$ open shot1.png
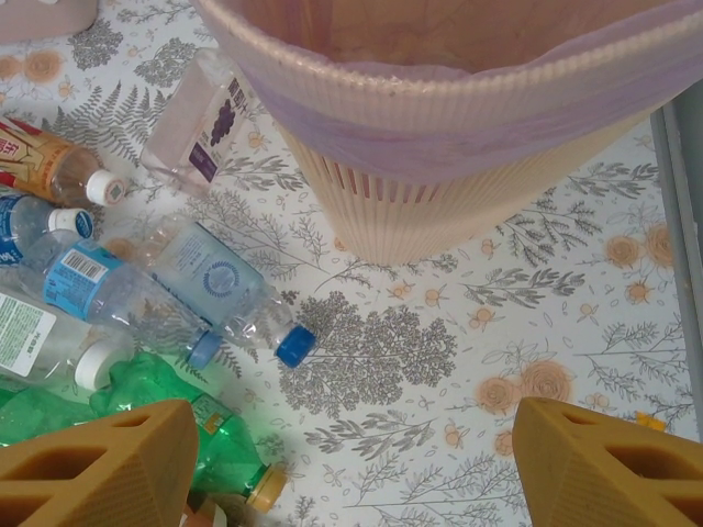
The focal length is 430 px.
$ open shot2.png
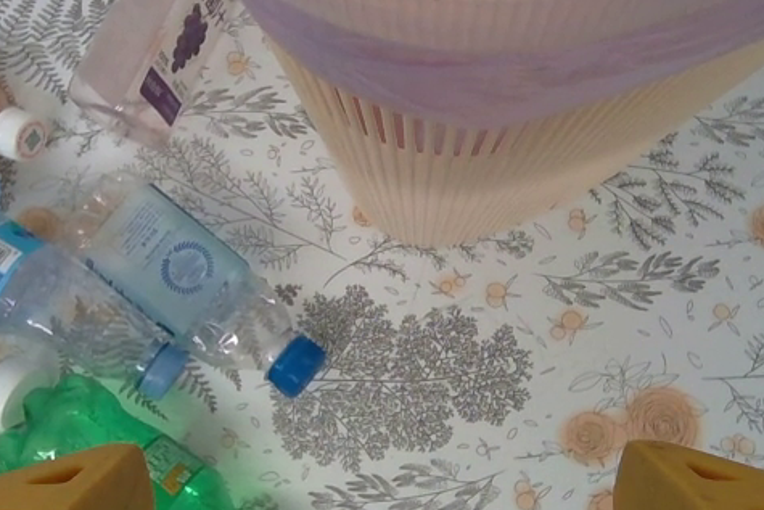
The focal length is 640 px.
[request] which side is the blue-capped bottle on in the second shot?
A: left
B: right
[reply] A
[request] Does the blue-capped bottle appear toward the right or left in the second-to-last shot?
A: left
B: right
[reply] A
